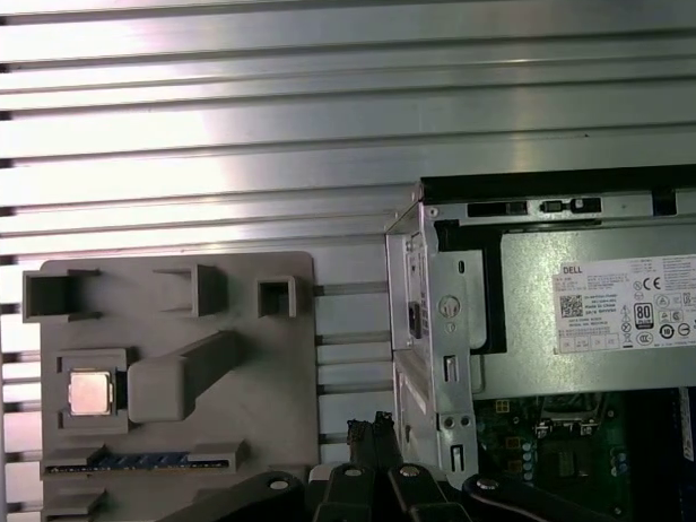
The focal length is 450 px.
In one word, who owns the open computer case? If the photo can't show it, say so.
Unknown
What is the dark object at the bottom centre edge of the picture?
The robot's gripper
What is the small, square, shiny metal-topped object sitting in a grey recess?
A computer processor (CPU)
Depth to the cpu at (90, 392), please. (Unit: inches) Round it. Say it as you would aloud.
thirteen inches
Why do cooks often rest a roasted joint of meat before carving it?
Resting lets the juices settle so the meat stays moist when it is cut.
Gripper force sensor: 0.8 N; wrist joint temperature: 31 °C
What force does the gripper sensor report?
The gripper force sensor reports 0.8 N.
